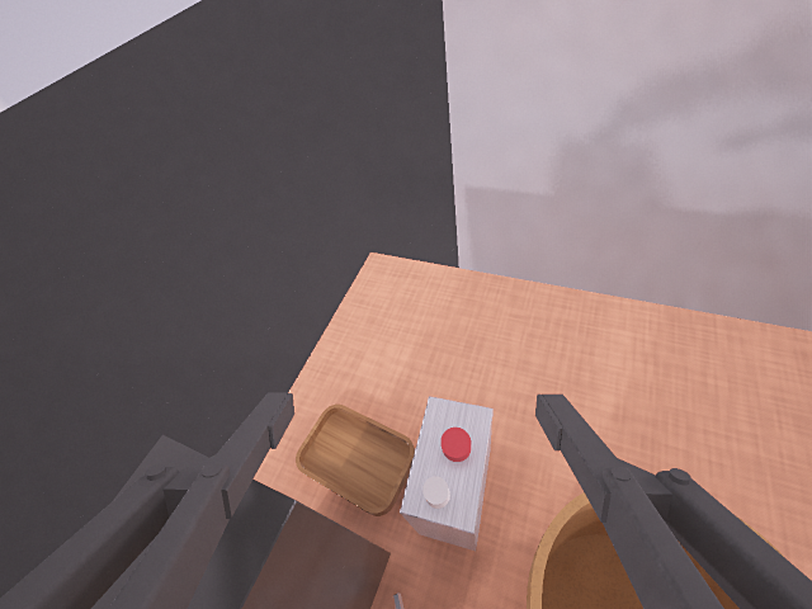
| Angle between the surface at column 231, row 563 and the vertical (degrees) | 90 deg |
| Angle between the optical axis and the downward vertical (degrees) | 38 deg |
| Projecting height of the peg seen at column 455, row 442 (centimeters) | 0.7 centimeters |
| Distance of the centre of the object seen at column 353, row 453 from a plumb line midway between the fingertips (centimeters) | 6.6 centimeters |
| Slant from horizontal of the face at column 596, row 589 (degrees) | 0 deg |
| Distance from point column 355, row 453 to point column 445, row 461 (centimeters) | 10.6 centimeters |
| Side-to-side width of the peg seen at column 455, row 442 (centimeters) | 1.6 centimeters |
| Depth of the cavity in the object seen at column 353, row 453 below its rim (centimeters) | 0.8 centimeters |
